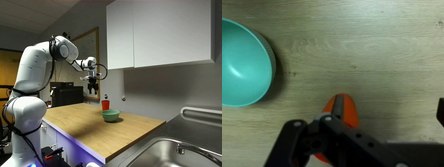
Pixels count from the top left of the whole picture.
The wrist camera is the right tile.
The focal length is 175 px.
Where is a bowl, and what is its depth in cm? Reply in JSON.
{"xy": [236, 52], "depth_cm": 34.0}
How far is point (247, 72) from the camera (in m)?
0.351
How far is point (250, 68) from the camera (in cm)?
34.9
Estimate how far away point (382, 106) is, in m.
0.388
